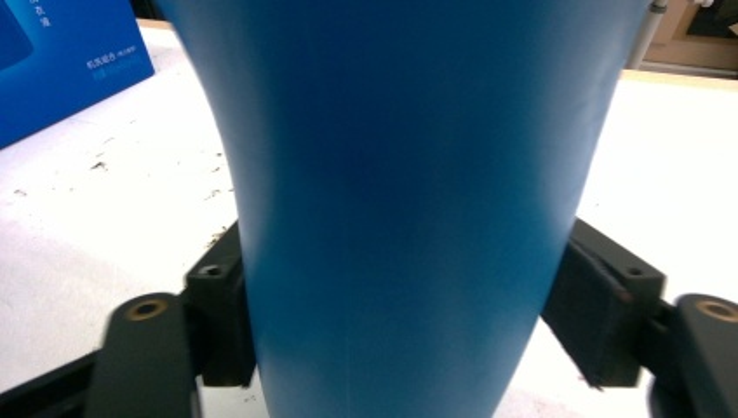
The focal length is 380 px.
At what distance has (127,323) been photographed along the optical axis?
62 mm

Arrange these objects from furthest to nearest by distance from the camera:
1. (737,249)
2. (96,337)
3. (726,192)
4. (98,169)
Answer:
(98,169) > (726,192) > (737,249) > (96,337)

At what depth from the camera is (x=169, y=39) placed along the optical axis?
0.43 meters

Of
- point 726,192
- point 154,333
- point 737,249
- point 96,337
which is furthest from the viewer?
point 726,192

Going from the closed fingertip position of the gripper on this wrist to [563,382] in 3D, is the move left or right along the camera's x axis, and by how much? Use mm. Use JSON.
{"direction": "right", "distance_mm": 59}

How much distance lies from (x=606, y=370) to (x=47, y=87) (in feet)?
1.19

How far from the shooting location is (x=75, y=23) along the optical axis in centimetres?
28.0

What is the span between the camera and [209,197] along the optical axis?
213 mm

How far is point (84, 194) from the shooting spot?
218 millimetres

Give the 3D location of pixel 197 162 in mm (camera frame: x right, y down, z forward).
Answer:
(-108, -29, 239)

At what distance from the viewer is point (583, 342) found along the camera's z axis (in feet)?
0.25

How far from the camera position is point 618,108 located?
0.917 ft

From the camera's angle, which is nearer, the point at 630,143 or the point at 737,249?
the point at 737,249

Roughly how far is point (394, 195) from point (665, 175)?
244 millimetres

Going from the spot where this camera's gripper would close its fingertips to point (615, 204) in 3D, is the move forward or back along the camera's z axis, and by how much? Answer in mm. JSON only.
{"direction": "forward", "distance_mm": 88}

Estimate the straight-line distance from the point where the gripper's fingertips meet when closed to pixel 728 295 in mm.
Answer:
150

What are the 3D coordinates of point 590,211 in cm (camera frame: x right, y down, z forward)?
(11.6, 0.2, 19.7)

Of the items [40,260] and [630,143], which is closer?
[40,260]

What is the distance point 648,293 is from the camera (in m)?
0.07

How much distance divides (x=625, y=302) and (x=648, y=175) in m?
0.20

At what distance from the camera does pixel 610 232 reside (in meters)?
0.18

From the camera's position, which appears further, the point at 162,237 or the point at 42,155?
the point at 42,155

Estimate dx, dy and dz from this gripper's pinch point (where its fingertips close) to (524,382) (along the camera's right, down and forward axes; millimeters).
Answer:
(46, 54, 20)

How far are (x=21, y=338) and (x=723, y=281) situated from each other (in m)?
0.29

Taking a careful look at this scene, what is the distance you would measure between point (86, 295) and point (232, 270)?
0.14 metres

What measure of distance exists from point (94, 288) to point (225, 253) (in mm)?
132

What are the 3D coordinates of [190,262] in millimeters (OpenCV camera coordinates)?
(-84, 25, 177)
